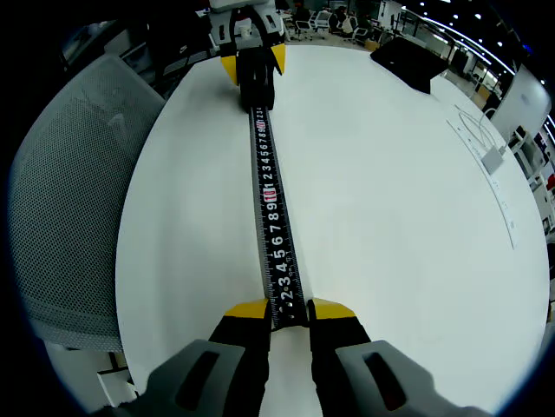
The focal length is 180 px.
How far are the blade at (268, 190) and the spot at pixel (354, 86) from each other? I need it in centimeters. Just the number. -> 27.7
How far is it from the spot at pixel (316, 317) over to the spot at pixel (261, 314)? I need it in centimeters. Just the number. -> 2.8
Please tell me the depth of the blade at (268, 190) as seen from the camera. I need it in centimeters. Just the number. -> 15.6
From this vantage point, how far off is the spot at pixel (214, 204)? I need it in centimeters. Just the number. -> 16.2
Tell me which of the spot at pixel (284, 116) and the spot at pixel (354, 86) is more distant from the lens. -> spot at pixel (354, 86)
